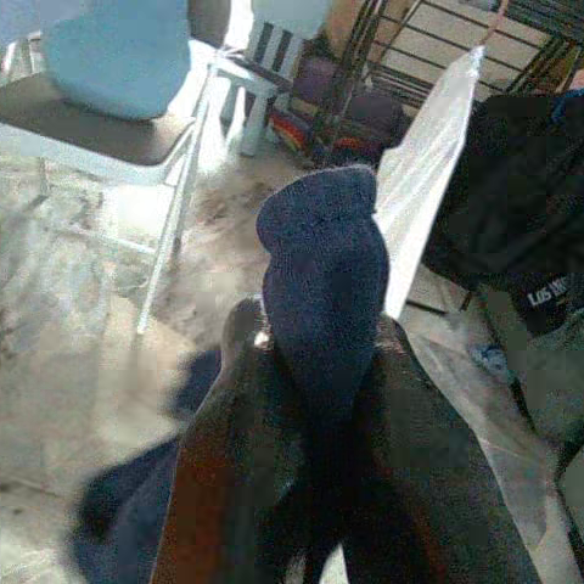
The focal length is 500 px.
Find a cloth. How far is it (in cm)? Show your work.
Position in the image: (325, 293)
Edges: (316, 172), (337, 421)
Span in the image = √((337 - 316)² + (421 - 172)²) = 250 px
True span ≈ 3.4 cm
Depth = focal length · true span / span in the image = 500 · 3.4 / 250 = 6.8 cm
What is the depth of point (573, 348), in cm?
113.8
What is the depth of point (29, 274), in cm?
109.7
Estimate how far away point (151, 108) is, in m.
0.968
